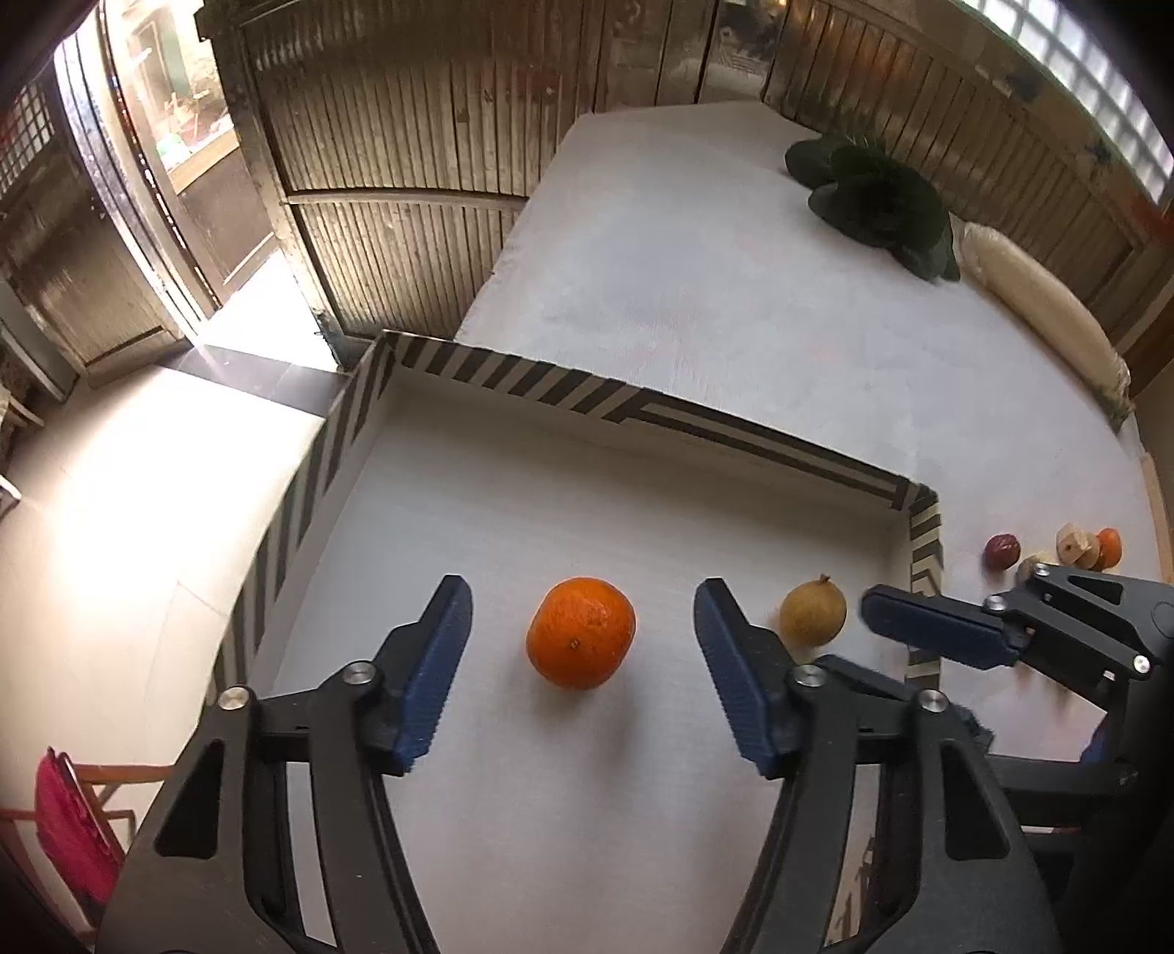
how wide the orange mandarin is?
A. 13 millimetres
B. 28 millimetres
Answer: B
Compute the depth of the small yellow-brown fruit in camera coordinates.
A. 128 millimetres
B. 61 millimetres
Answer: A
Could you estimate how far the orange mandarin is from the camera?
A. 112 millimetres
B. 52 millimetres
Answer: A
